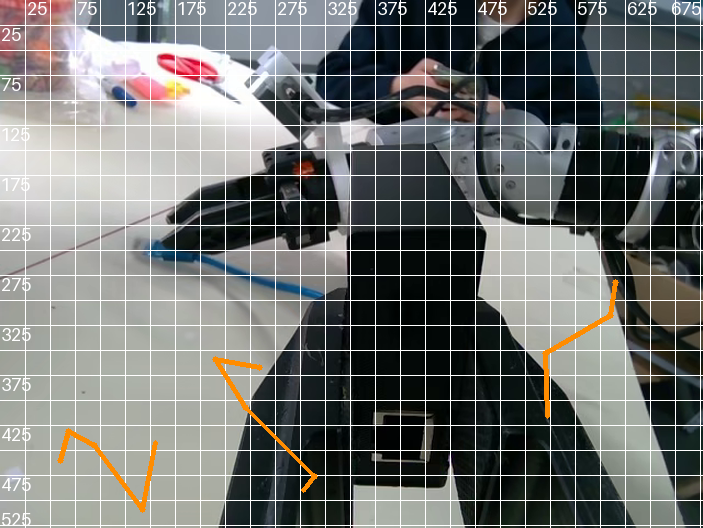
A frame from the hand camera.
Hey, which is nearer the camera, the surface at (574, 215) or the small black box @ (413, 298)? the small black box @ (413, 298)
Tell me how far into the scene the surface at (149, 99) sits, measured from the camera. 499 millimeters
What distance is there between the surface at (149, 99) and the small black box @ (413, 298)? 534 millimeters
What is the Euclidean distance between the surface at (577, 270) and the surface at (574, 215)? 240 millimeters
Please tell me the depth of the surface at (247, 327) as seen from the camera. 242 millimeters
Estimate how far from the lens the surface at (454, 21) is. 835 millimeters
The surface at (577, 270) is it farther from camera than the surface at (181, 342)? yes
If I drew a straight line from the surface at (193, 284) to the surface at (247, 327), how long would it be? 45 millimeters
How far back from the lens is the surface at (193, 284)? 256 millimeters
